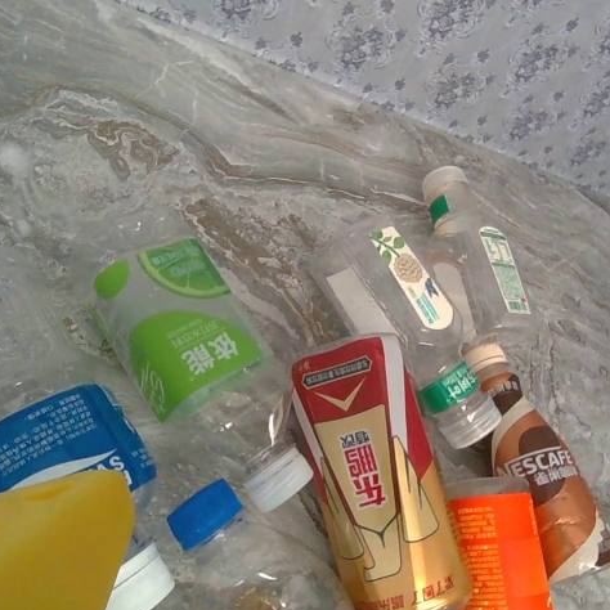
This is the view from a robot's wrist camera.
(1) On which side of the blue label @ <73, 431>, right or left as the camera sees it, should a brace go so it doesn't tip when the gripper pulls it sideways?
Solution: right
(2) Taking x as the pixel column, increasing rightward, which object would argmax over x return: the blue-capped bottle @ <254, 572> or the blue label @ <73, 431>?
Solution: the blue-capped bottle
